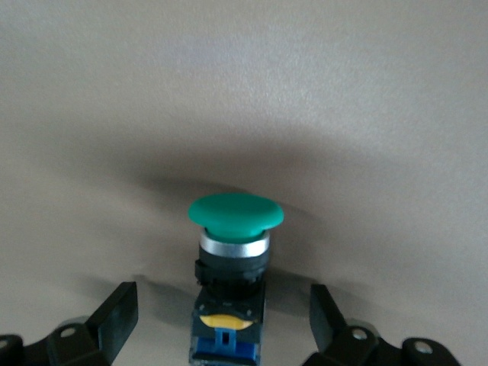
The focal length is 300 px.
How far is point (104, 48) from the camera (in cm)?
13.3
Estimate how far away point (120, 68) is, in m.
0.134
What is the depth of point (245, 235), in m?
0.115
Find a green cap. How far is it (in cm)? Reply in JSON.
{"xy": [232, 217], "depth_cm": 11.4}
